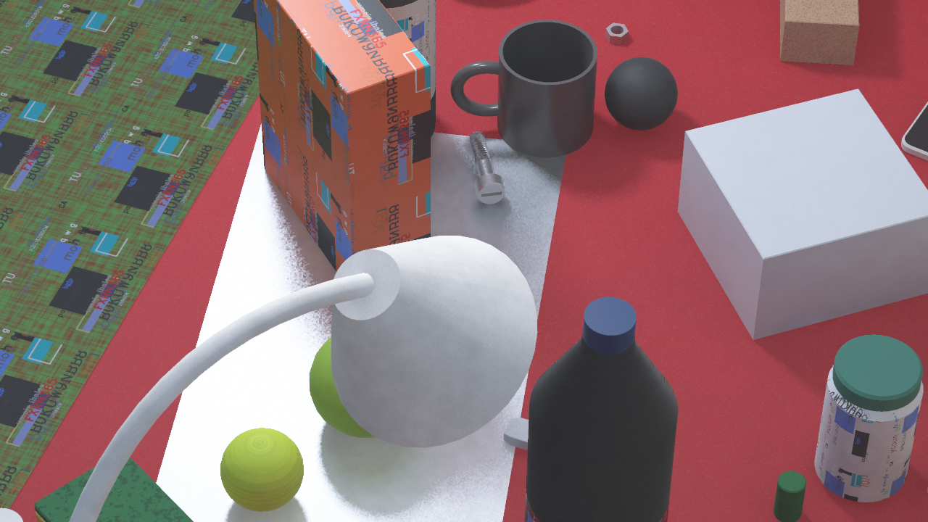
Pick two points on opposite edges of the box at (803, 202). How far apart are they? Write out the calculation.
Real size ≈ 16.2 cm
Endpoints: (778, 108), (834, 318)
Apparent size = √((834 − 778)² + (318 − 108)²) = 217 px
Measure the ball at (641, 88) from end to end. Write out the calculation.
Real size ≈ 5.6 cm
Endpoints: (641, 57), (641, 130)
Apparent size = 130 − 57 = 73 px
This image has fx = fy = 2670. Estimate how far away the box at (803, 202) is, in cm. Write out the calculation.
Distance from the camera = focal length × real size / apparent size = 2670 × 16.2 / 217 = 199.3 cm
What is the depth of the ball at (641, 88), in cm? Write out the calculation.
Distance from the camera = focal length × real size / apparent size = 2670 × 5.6 / 73 = 204.8 cm
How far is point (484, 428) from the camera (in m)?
1.868
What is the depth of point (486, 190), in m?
2.011
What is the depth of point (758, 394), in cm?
189.3
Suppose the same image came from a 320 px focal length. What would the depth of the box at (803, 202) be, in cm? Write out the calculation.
Distance from the camera = focal length × real size / apparent size = 320 × 16.2 / 217 = 23.9 cm
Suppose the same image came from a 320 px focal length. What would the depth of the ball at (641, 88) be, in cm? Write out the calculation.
Distance from the camera = focal length × real size / apparent size = 320 × 5.6 / 73 = 24.5 cm
